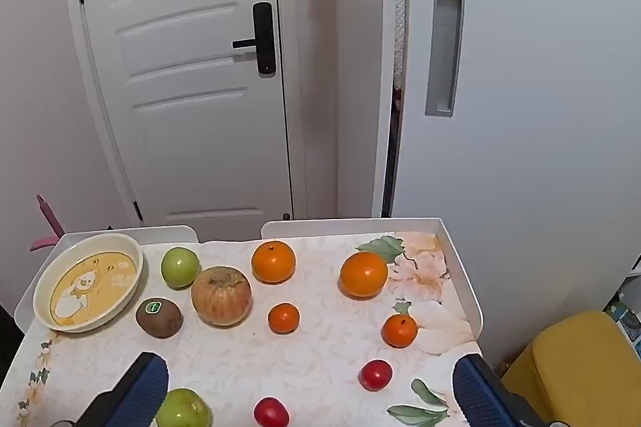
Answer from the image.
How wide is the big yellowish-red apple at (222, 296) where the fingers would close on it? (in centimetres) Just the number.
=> 7
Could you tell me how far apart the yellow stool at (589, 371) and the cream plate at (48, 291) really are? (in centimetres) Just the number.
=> 118
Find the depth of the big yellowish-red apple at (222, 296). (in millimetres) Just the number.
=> 371
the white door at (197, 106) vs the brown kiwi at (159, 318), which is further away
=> white door
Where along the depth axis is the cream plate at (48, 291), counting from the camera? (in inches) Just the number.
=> 17
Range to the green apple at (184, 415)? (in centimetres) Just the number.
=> 29
